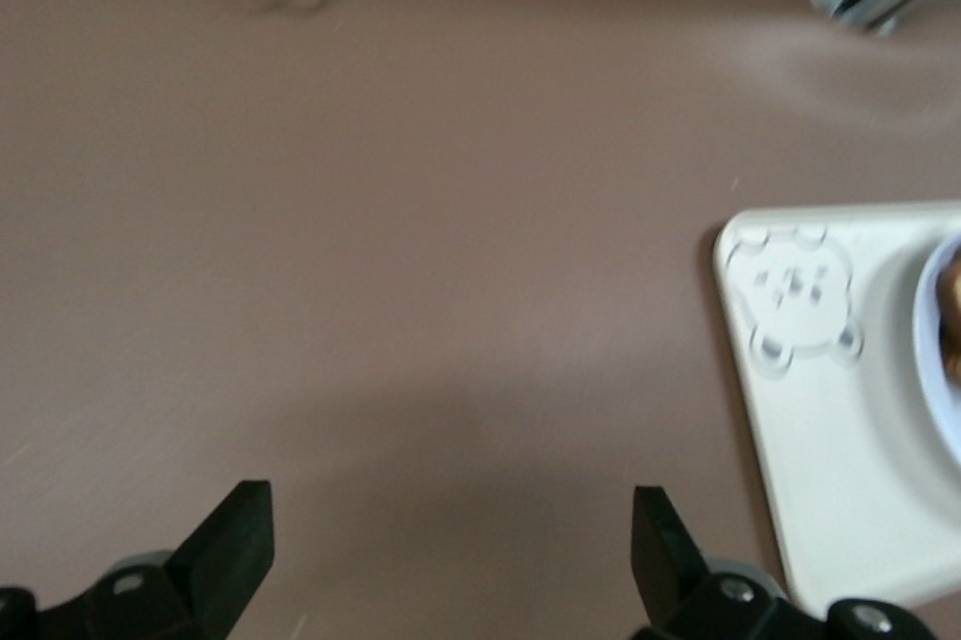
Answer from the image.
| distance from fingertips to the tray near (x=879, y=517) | 15 in |
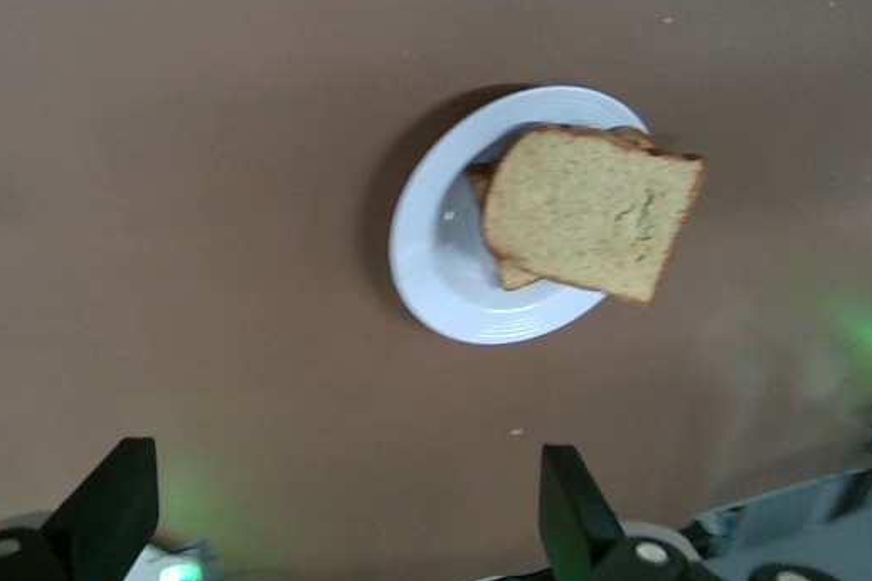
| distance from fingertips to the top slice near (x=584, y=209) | 13 in |
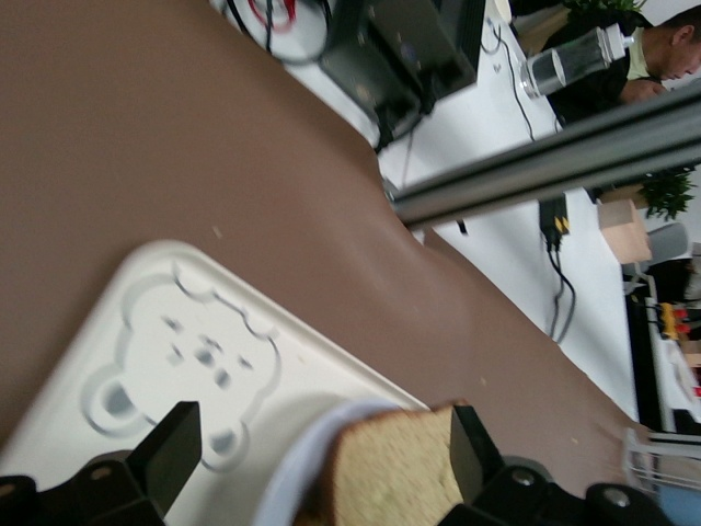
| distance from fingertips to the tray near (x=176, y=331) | 5 in |
